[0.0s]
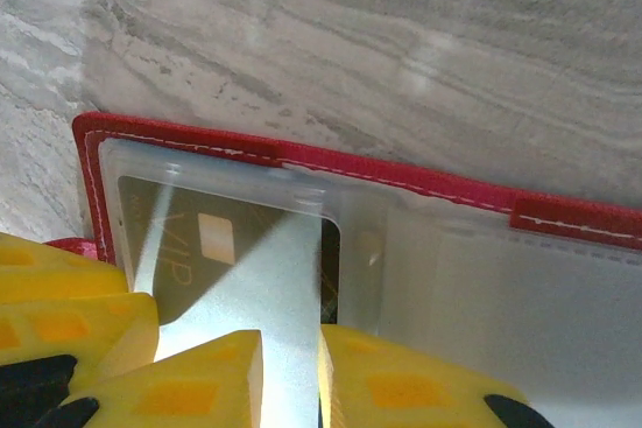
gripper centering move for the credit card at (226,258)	left 1.4 cm and up 1.4 cm
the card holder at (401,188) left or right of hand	right
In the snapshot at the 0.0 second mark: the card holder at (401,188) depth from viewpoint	8.0 cm
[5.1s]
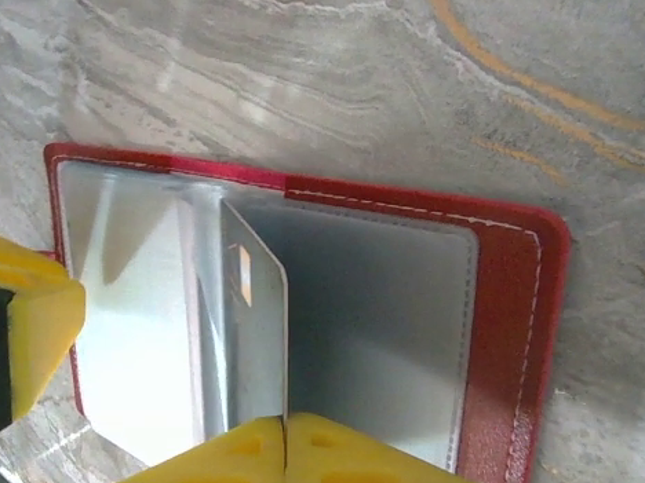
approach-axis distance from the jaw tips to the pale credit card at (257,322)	4.3 cm
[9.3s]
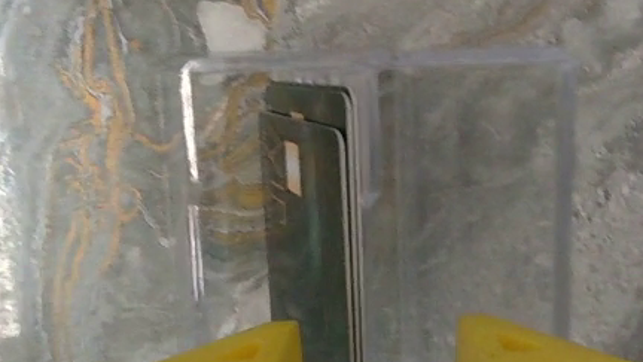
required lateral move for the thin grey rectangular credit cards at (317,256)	left
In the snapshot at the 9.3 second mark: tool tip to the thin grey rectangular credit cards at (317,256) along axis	2.7 cm
